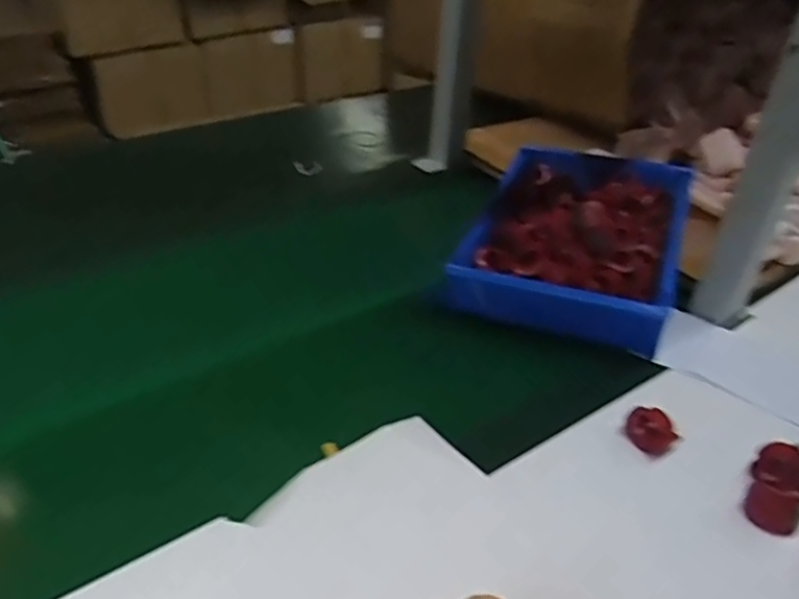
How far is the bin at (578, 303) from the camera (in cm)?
73.3
